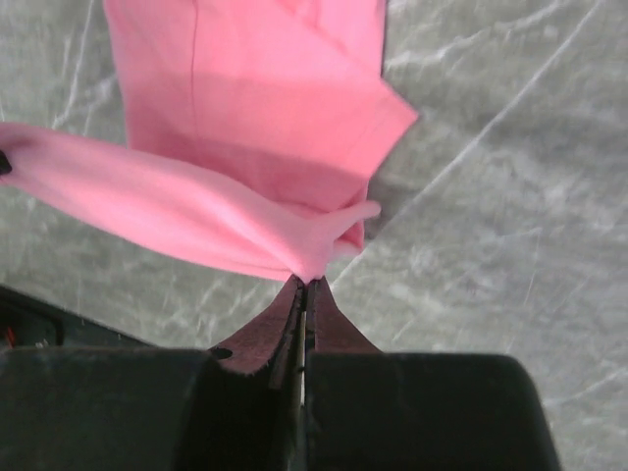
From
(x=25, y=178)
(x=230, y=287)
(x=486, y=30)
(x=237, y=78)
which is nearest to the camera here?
(x=25, y=178)

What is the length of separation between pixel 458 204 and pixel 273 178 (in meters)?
0.145

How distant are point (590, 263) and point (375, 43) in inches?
8.98

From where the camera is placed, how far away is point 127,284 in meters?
0.402

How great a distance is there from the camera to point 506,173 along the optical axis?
0.278 metres

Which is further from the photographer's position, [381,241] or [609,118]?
[381,241]

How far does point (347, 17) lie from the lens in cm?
25.5

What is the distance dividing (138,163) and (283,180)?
0.413 feet

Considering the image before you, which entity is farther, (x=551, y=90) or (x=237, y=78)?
(x=237, y=78)

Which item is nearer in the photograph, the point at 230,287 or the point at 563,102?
the point at 563,102

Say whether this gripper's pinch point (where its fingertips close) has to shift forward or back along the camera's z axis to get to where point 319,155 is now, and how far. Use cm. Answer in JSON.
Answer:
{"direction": "forward", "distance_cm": 14.5}

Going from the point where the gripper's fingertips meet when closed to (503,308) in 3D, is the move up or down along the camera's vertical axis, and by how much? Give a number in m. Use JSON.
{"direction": "down", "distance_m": 0.044}

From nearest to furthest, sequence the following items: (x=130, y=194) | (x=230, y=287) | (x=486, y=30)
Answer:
(x=130, y=194)
(x=486, y=30)
(x=230, y=287)

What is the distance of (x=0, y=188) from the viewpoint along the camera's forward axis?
0.387 metres

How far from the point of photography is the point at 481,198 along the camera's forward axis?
28.9cm

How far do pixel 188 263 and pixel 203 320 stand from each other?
0.218 ft

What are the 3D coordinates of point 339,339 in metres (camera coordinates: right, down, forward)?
(0.004, 0.023, 0.083)

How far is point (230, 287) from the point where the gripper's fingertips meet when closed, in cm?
24.2

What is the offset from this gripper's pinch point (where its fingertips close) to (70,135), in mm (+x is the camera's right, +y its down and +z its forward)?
(-132, -72, 59)

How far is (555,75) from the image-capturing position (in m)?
0.247

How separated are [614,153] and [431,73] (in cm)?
13.5

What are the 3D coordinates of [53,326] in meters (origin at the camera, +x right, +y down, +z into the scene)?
(-0.313, 0.108, 0.445)

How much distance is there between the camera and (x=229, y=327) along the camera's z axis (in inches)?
15.55

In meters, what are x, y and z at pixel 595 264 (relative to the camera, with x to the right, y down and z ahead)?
(0.208, 0.023, 0.290)

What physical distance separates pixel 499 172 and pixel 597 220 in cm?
7.9

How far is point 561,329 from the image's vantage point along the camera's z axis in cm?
31.7

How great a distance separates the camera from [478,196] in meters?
0.289
